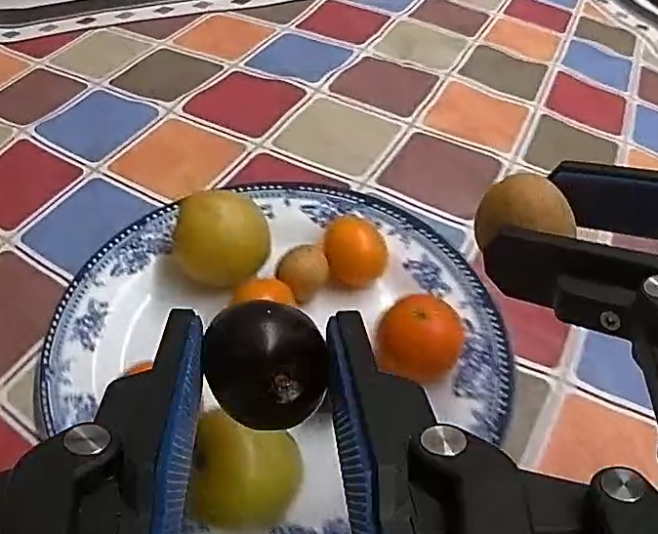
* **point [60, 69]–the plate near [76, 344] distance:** 279 millimetres
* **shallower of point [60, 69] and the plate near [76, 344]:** The plate near [76, 344]
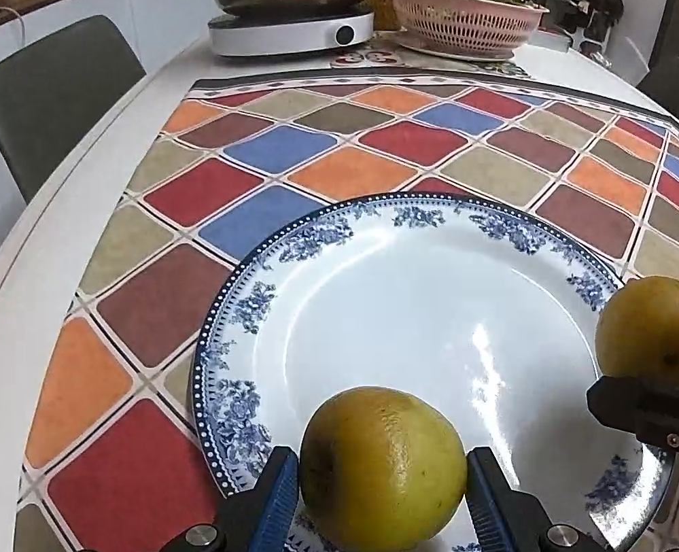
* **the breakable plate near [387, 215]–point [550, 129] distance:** 253 millimetres
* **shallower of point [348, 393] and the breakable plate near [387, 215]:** Point [348, 393]
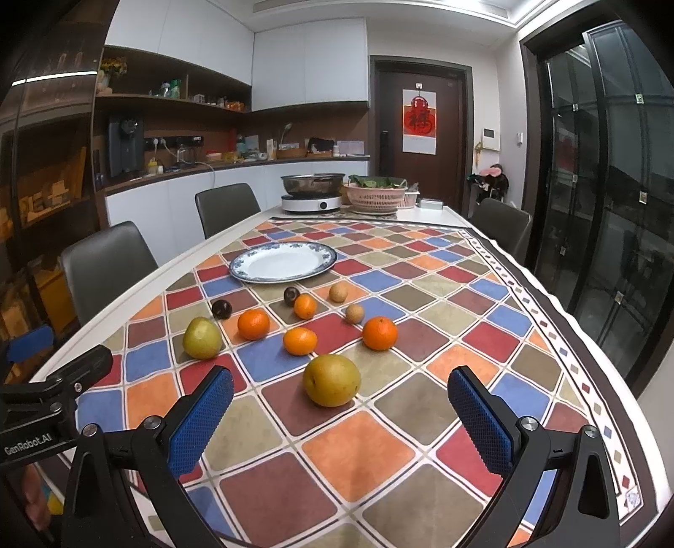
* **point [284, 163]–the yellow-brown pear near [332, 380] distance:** 2128 millimetres
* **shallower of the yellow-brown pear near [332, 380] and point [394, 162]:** The yellow-brown pear near [332, 380]
